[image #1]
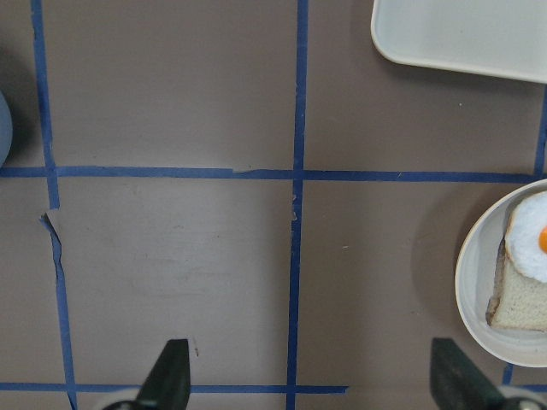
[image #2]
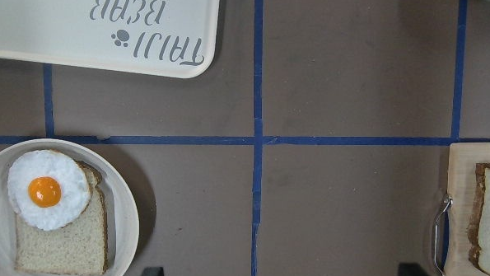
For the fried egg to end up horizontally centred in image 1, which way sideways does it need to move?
left
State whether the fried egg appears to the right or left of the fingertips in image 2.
left
